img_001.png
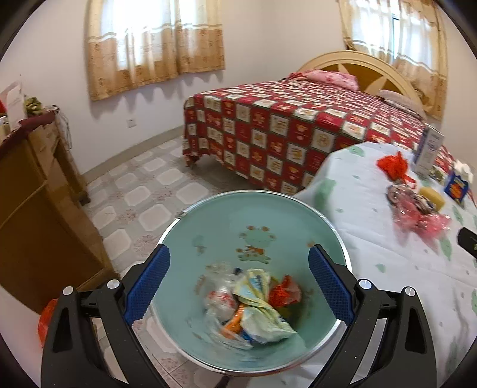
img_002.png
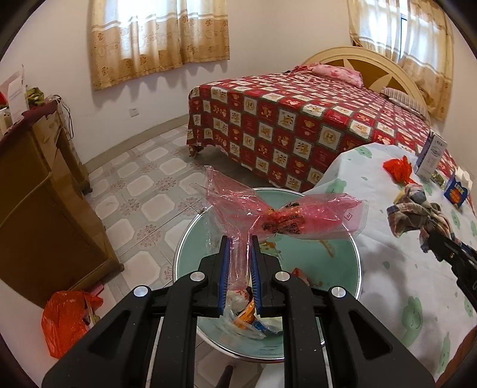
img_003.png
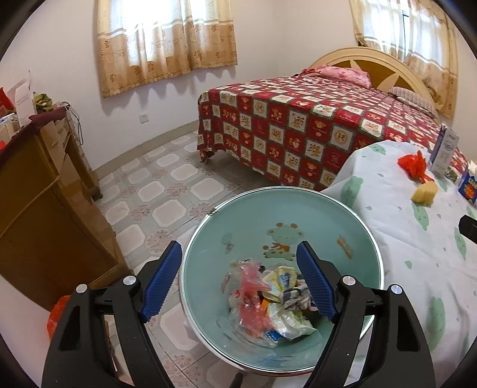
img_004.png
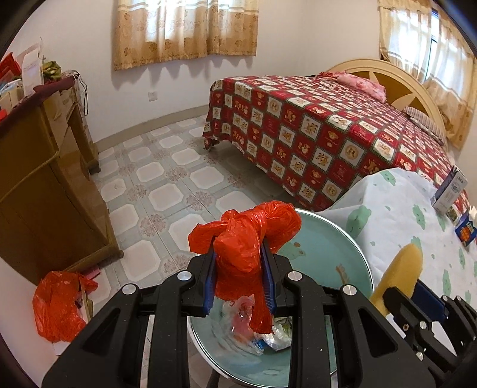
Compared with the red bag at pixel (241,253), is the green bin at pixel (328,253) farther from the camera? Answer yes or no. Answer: Yes.
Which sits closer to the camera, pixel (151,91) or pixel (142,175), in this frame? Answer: Of pixel (151,91) and pixel (142,175), the one in front from the camera's view is pixel (142,175).
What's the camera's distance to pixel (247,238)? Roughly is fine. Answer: Relative to the camera, pixel (247,238) sits at a depth of 0.1 m.
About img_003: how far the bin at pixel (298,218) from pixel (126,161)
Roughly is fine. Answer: distance from the bin at pixel (298,218) to pixel (126,161) is roughly 1.8 m
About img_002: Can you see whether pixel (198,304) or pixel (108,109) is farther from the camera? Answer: From the camera's viewpoint, the farther of pixel (198,304) and pixel (108,109) is pixel (108,109).
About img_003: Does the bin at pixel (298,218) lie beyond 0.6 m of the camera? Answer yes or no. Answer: No.
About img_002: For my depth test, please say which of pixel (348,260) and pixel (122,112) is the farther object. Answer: Comparing how far pixel (348,260) and pixel (122,112) are from the camera, the farther is pixel (122,112).
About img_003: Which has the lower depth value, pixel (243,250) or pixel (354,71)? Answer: When pixel (243,250) and pixel (354,71) are compared by distance to the camera, the closer is pixel (243,250).
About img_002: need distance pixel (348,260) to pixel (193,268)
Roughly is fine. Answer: A string stretched from pixel (348,260) to pixel (193,268) would measure 0.2 m.
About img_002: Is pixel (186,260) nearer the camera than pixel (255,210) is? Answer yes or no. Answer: No.
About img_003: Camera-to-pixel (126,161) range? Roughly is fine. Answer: The camera sees pixel (126,161) at a depth of 1.6 m.
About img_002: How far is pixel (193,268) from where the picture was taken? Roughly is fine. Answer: The camera depth at pixel (193,268) is 0.2 m.
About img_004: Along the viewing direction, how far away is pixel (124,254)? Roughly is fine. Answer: Pixel (124,254) has a depth from the camera of 0.8 m.
